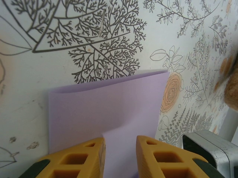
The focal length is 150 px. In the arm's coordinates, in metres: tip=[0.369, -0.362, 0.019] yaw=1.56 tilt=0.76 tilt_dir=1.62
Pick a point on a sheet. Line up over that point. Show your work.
Sheet: at (112, 103)
Going straight down, the gripper lands at: (112, 137)
Gap right in the image: about 0.000 m
Gap up in the image: about 0.027 m
Image right, in the arm's axes = (cos(yaw), sin(yaw)) = (cos(1.56), sin(1.56)) = (0.011, 1.000)
Image up, in the arm's axes = (-sin(yaw), cos(yaw)) = (-1.000, 0.011)
Move = gap right * image right + gap up * image up = 0.000 * (0.011, 1.000) + 0.027 * (-1.000, 0.011) = (-0.027, 0.000) m
New position = tip + move = (0.369, -0.362) + (-0.027, 0.000) = (0.342, -0.362) m
Length of the move = sqrt((-0.027)^2 + 0.000^2) = 0.027 m
Lined up to begin with (within 0.02 m)? 0.027 >= 0.02, so no
